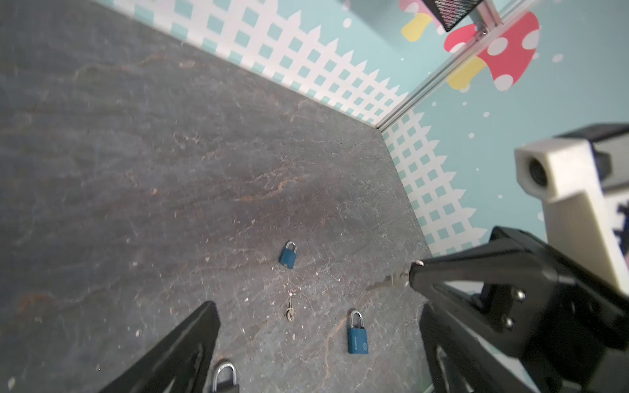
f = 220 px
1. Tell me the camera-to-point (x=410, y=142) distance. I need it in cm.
Approximately 83.2cm
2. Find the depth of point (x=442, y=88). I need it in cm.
Approximately 76.0cm
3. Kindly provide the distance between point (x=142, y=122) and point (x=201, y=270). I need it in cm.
Approximately 22.7cm
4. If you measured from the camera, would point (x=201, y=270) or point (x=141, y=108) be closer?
Point (x=201, y=270)
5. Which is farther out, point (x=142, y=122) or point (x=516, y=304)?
Point (x=142, y=122)
